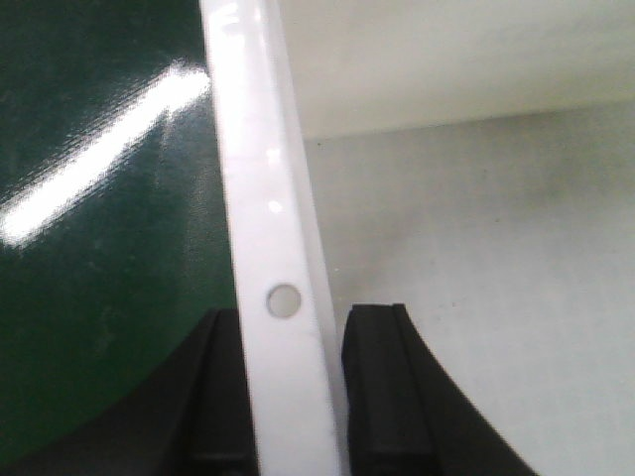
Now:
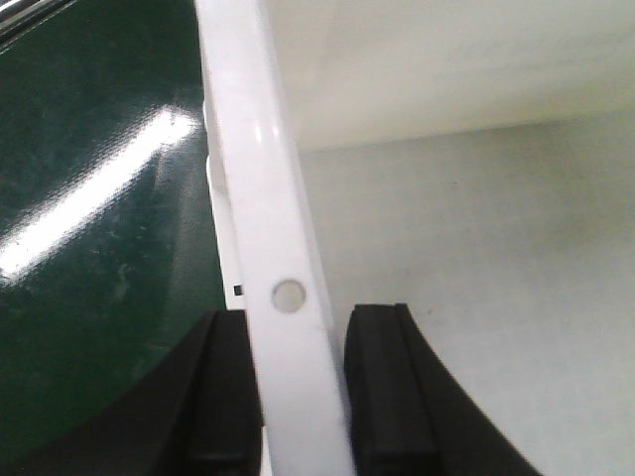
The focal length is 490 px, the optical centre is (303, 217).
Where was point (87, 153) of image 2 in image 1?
[62, 148]
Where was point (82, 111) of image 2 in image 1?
[56, 92]
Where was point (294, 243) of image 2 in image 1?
moved
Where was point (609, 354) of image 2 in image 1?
out of view
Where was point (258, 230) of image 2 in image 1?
moved
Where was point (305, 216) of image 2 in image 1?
moved
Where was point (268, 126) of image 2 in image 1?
moved
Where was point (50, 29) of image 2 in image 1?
out of view
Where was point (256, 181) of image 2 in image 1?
moved
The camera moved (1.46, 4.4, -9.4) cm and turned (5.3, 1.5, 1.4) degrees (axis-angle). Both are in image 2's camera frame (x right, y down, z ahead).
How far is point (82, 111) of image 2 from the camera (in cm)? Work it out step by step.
In image 1: (56, 92)
Lens distortion: small
Corrected for the turn = (56, 92) rotated by (-5.3, -1.5, -1.4) degrees = (42, 144)
Disparity in x = 42 - 82 = -40 px
Pixels from centre = 42 - 303 = -261 px
Depth = (focal length * move right - pixels from centre * move ahead) / disparity = (490 * 1.46 - (-261) * (-9.4)) / (-40) = (715.4 - 2453.4) / (-40) = -1738 / (-40) = 43.5 cm
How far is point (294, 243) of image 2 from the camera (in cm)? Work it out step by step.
In image 1: it moved, so can't triangulate
Estimated depth: about 9.9 cm
